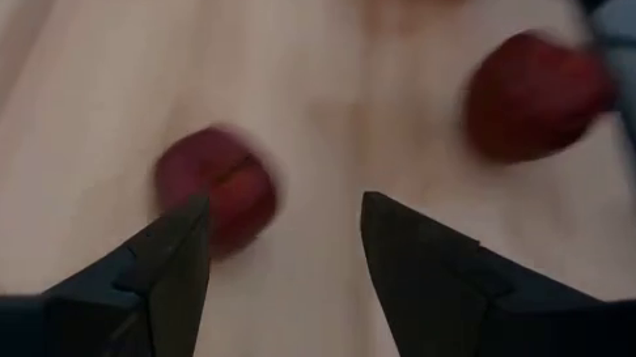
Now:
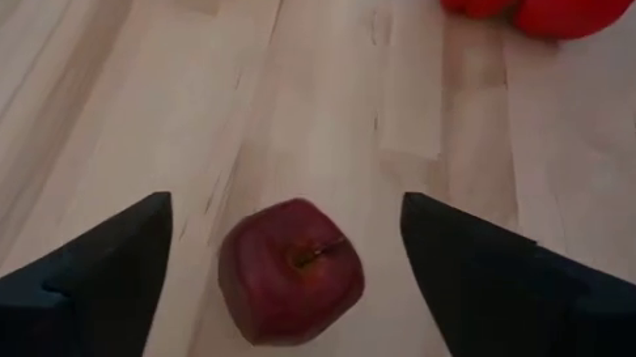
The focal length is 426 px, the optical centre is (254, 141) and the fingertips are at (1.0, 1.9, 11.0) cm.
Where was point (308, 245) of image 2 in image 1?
[222, 164]
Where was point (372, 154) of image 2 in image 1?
[297, 100]
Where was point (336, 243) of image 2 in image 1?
[245, 162]
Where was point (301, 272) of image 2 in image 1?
[216, 186]
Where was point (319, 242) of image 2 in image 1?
[231, 162]
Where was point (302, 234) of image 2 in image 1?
[217, 157]
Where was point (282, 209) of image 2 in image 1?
[199, 137]
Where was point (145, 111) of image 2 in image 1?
[81, 77]
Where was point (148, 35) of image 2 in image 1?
[80, 10]
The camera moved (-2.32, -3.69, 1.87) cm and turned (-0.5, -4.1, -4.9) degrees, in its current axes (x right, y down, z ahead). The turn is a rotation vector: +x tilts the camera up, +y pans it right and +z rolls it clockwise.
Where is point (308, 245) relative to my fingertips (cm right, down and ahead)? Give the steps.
Match in image 1: (222, 164)
Lens distortion: small
Without the rotation = (222, 164) rotated by (0.5, 4.1, 4.9) degrees = (251, 159)
Parallax in y = 159 - 245 = -86 px
Pixels from centre = 159 - 141 = 18 px
Depth = (focal length · move down - pixels from centre · move ahead) / parallax = (426 · (-3.69) - 18 · 1.87) / (-86) = (-1571.94 - 33.66) / (-86) = -1605.6 / (-86) = 18.7 cm
Right of the camera = (x - centre x) · depth / focal length = (308 - 254) · 18.7 / 426 = 2.4 cm
Down from the camera = (y - centre y) · depth / focal length = (245 - 141) · 18.7 / 426 = 4.6 cm
From the fingertips = (right, down, depth) - fingertips = (2.4, 4.6, 18.7) - (1.0, 1.9, 11.0) = (1.4, 2.7, 7.7) cm
Between the fingers? no
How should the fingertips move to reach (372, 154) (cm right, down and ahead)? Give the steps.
Match in image 1: (297, 100)
Lens distortion: small
Without the rotation = (297, 100) rotated by (0.5, 4.1, 4.9) degrees = (332, 101)
Parallax in y = 101 - 154 = -53 px
Pixels from centre = 101 - 141 = -40 px
Depth = (focal length · move down - pixels from centre · move ahead) / parallax = (426 · (-3.69) - (-40) · 1.87) / (-53) = (-1571.94 - (-74.8)) / (-53) = -1497.14 / (-53) = 28.2 cm
Right of the camera = (x - centre x) · depth / focal length = (372 - 254) · 28.2 / 426 = 7.8 cm
Down from the camera = (y - centre y) · depth / focal length = (154 - 141) · 28.2 / 426 = 0.9 cm
From the fingertips = (right, down, depth) - fingertips = (7.8, 0.9, 28.2) - (1.0, 1.9, 11.0) = (6.8, -1.0, 17.2) cm
Between the fingers? no
